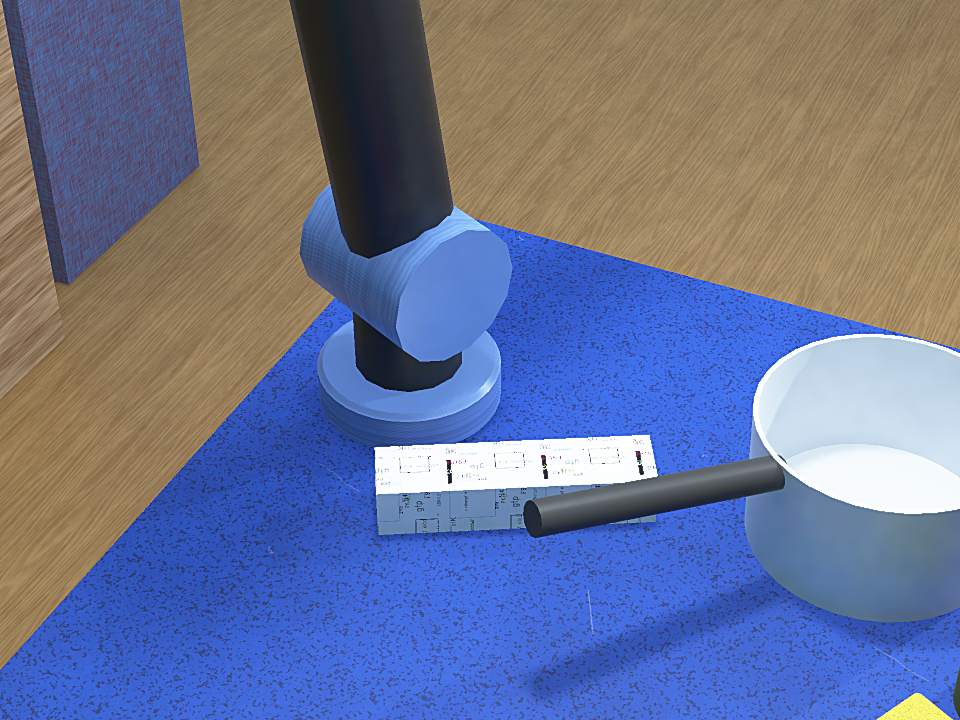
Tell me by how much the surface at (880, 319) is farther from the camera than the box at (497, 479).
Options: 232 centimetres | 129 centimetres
129 centimetres

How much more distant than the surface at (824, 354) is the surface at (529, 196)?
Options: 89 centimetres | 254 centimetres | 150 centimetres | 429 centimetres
150 centimetres

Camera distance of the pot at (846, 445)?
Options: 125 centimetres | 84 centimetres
125 centimetres

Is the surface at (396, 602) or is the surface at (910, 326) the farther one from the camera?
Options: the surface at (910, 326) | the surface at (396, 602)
the surface at (910, 326)

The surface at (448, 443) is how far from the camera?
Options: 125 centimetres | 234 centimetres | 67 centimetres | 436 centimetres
125 centimetres

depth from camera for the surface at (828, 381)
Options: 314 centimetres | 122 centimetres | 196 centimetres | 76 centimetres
122 centimetres

